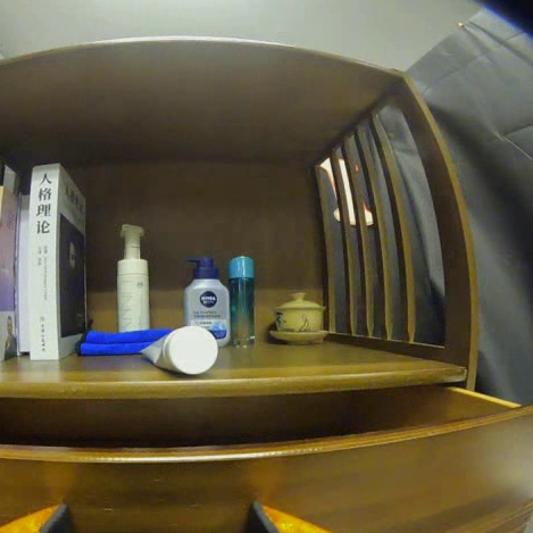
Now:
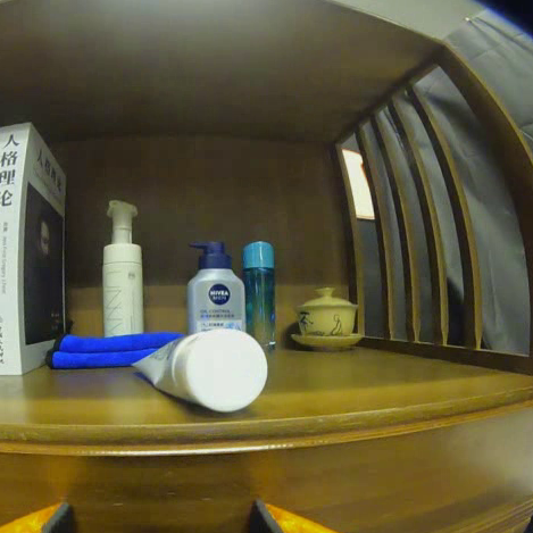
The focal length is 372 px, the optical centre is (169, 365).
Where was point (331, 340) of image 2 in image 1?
[300, 335]
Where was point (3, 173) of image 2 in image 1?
[41, 206]
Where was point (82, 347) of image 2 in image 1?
[102, 339]
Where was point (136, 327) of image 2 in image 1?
[144, 325]
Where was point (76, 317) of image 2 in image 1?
[95, 316]
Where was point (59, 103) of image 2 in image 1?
[80, 137]
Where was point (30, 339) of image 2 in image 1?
[63, 333]
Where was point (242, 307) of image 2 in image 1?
[227, 309]
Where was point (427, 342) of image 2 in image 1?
[377, 337]
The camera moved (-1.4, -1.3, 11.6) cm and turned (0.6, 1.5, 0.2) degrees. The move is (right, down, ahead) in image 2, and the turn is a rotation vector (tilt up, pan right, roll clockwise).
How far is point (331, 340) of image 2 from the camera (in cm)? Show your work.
In image 1: (300, 335)
Lens distortion: too large to triangulate
Estimated depth: about 40.5 cm
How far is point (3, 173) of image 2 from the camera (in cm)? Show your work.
In image 1: (41, 206)
Lens distortion: too large to triangulate
Estimated depth: about 26.9 cm
